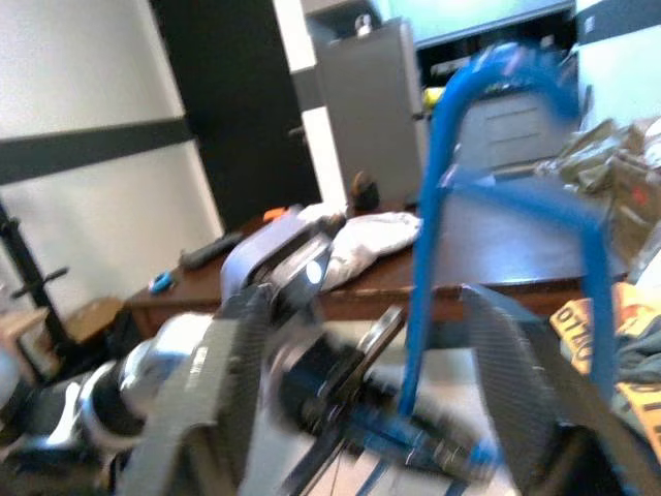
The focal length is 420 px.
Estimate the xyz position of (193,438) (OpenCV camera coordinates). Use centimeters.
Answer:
(-2.2, 3.1, 6.4)

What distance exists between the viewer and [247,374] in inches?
3.18

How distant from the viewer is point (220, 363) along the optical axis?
7.5 centimetres

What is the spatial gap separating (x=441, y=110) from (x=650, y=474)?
0.320ft

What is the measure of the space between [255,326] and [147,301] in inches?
37.82

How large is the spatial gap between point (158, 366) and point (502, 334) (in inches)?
10.01

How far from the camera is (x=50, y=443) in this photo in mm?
290

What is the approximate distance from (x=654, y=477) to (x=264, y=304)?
0.264 ft

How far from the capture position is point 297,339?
21.8 centimetres

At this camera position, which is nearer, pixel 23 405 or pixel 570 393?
pixel 570 393

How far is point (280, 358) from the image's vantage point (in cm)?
21.2

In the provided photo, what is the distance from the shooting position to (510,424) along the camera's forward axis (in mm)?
81

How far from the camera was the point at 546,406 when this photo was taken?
0.069 metres

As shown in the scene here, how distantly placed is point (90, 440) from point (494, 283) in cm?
59.5

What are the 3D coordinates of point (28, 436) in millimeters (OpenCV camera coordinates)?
(-223, 143, 296)

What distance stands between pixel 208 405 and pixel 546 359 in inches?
2.44

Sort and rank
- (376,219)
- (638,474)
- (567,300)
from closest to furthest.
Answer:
(638,474) < (567,300) < (376,219)

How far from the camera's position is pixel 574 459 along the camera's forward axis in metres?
0.067

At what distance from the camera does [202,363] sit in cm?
7.6

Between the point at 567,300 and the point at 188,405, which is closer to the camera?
the point at 188,405

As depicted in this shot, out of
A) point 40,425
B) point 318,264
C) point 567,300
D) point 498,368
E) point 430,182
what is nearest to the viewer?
point 498,368

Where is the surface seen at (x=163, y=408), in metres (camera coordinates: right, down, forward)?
(-0.028, 0.028, 0.068)

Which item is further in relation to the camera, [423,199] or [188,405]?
[423,199]
